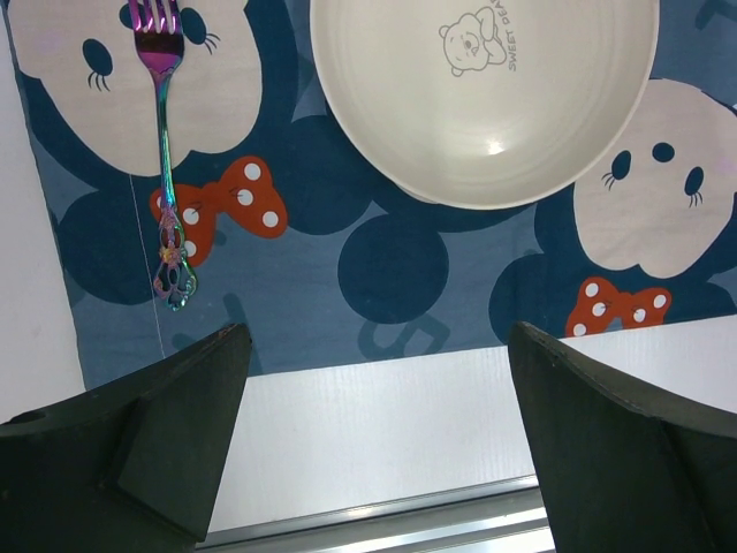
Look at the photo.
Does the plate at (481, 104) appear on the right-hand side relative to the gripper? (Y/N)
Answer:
Y
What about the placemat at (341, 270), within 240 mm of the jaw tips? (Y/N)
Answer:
Y
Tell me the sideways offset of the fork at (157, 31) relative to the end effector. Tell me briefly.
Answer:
Probably 124 mm to the left.
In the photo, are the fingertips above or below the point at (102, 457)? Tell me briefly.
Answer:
In the photo, the fingertips are above the point at (102, 457).
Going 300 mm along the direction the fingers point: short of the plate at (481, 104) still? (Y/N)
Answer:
N
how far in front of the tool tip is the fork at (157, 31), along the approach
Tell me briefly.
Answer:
182 mm in the pointing direction.
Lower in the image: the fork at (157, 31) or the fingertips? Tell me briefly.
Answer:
In the image, the fingertips appear lower than the fork at (157, 31).
